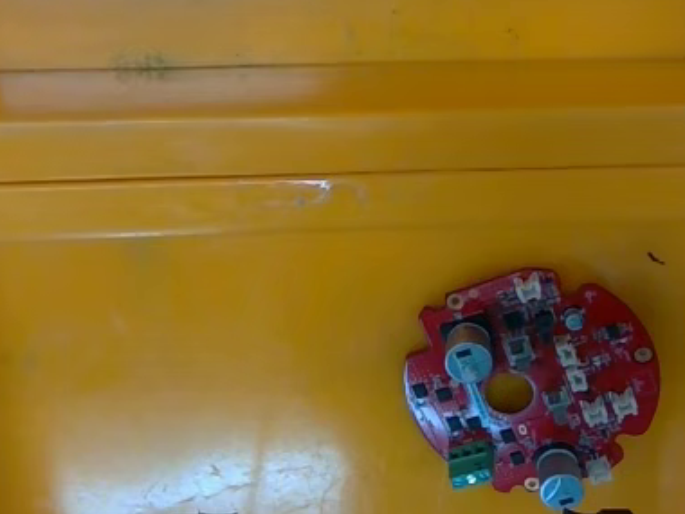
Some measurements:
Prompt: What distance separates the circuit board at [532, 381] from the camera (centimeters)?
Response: 25.8

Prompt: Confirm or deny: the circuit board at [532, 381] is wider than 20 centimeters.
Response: Nope.

